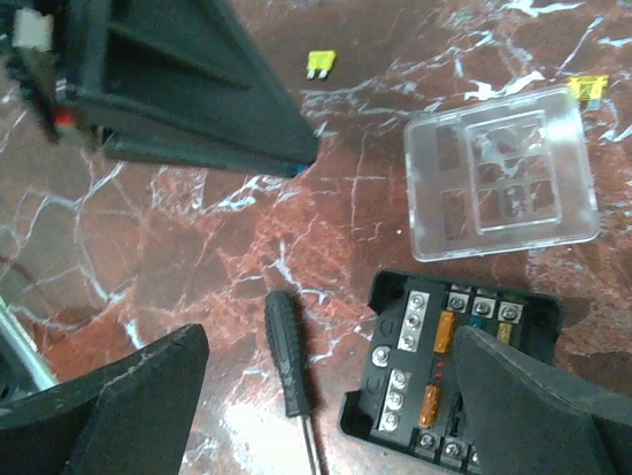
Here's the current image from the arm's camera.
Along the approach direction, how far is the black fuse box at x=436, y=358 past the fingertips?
About 1.0 inches.
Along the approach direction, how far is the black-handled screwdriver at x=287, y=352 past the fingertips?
About 1.9 inches.
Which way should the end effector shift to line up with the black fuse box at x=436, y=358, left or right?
Right.
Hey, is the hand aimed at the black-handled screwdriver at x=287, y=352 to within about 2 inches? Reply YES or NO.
NO.
